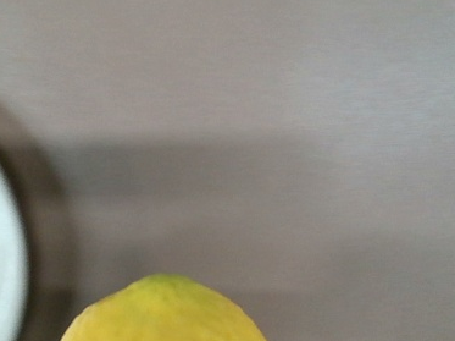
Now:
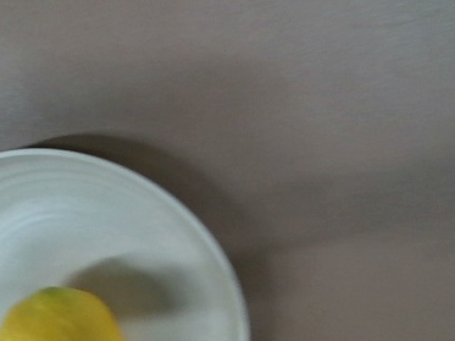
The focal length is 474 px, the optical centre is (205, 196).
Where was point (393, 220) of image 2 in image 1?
[164, 218]
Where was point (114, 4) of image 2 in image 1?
out of view
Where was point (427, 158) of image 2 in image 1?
[204, 161]
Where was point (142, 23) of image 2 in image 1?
out of view
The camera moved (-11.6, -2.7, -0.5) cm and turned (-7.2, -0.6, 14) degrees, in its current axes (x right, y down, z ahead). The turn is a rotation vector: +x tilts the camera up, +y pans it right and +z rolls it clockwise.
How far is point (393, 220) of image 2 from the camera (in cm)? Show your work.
Match in image 1: (164, 218)
Lens distortion: small
With the camera's turn undone = (164, 218) rotated by (7.2, 0.6, -14) degrees = (168, 168)
Parallax in x = 168 − 393 = -225 px
Pixels from centre = 168 − 205 = -37 px
Depth = (focal length × move right − pixels from centre × move ahead) / parallax = (474 × (-11.6) − (-37) × (-0.5)) / (-225) = (-5498.4 − 18.5) / (-225) = -5516.9 / (-225) = 24.5 cm
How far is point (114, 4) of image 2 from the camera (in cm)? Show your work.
Match in image 1: out of view, so can't triangulate
Estimated depth ≈ 22.7 cm
